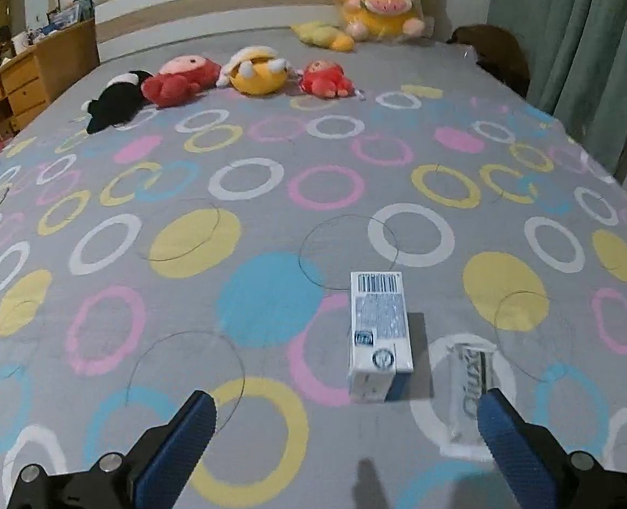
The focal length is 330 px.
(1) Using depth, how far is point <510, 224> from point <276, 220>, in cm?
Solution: 30.5 cm
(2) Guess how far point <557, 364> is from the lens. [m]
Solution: 0.250 m
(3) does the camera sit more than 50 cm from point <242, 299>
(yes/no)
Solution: No
